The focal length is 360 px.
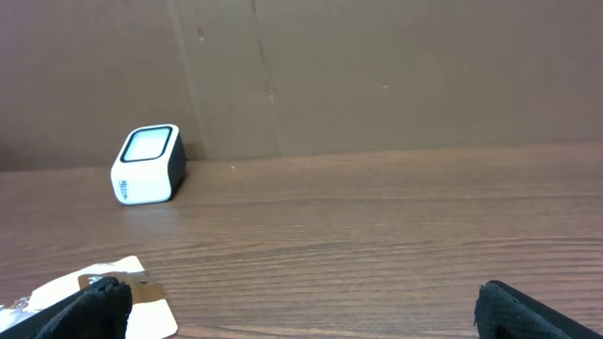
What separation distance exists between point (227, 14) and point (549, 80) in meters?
0.51

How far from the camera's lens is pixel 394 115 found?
1.932ft

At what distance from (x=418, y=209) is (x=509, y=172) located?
0.535 feet

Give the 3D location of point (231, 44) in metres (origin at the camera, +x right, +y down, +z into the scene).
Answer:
(-0.115, -0.206, 0.584)

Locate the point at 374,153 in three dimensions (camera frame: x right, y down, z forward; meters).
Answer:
(0.127, -0.028, 0.613)

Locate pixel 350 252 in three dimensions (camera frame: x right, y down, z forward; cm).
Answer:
(5.4, 9.0, 38.8)

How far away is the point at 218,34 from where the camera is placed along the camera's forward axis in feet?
1.91

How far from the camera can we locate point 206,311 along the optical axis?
340 millimetres

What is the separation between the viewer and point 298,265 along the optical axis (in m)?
0.38

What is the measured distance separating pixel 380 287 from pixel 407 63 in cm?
36.1

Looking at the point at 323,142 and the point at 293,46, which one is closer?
the point at 293,46

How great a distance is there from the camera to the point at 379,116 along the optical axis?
594mm

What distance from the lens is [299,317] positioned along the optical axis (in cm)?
31.8

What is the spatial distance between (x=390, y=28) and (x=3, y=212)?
69.3 centimetres

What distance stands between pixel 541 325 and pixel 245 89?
0.59 meters

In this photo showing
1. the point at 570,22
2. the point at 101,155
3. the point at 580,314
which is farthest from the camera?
the point at 101,155

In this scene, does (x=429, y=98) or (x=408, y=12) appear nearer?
(x=408, y=12)

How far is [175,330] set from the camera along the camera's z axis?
32.2 centimetres

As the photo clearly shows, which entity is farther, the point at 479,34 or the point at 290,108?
the point at 290,108

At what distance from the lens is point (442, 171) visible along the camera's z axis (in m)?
0.52

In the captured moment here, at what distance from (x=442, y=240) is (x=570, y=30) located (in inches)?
14.73

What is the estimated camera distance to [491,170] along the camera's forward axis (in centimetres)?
50.8

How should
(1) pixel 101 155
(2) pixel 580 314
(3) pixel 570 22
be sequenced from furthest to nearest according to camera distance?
1. (1) pixel 101 155
2. (3) pixel 570 22
3. (2) pixel 580 314
